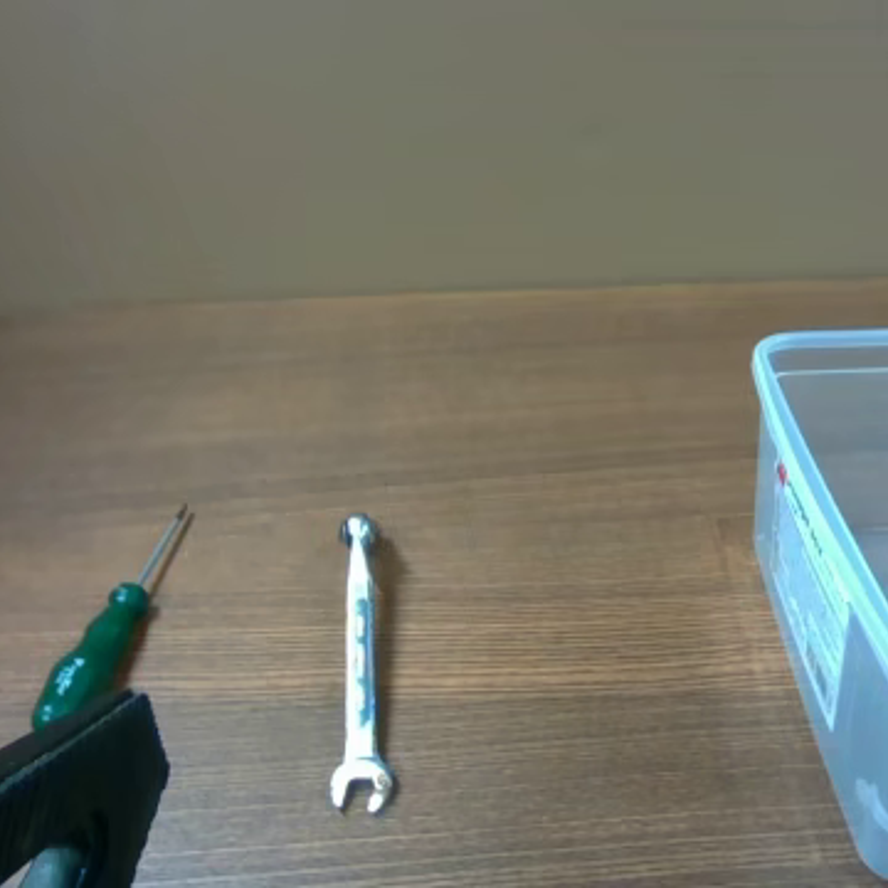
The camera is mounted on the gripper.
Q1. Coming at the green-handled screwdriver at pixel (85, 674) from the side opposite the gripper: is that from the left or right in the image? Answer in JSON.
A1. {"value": "left"}

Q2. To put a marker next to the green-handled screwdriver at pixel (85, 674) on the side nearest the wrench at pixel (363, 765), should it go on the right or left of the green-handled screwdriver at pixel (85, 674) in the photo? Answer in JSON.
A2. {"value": "right"}

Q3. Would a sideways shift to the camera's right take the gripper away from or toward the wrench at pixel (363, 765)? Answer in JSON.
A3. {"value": "away from"}

